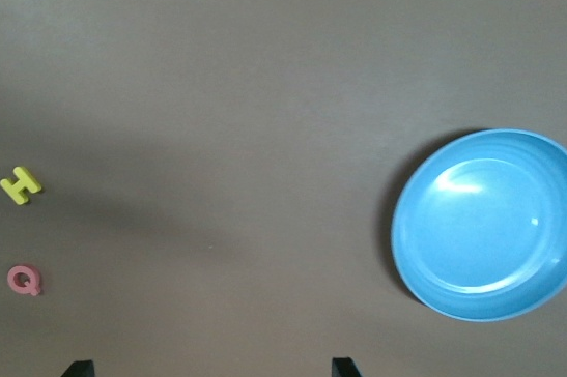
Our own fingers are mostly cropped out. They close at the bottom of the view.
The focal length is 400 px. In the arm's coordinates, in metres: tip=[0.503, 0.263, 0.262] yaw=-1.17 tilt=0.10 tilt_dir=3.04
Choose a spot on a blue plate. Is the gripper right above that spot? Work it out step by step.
Blue plate: at (482, 222)
Spot straight below the gripper: (240, 224)
Error right in the picture ≈ 0.252 m
Error up in the picture ≈ 0.002 m
Picture right, in the arm's axes = (cos(yaw), sin(yaw)) = (cos(-1.17), sin(-1.17)) = (0.390, -0.921)
Picture up, in the arm's axes = (-sin(yaw), cos(yaw)) = (0.921, 0.390)
Move = error right × picture right + error up × picture up = 0.252 × (0.390, -0.921) + 0.002 × (0.921, 0.390) = (0.100, -0.231) m
Goal = tip + move = (0.503, 0.263) + (0.100, -0.231) = (0.603, 0.032) m
Distance to move = √(0.100² + (-0.231)²) = 0.252 m
Lined up (within 0.02 m)? 0.252 ≥ 0.02, so no
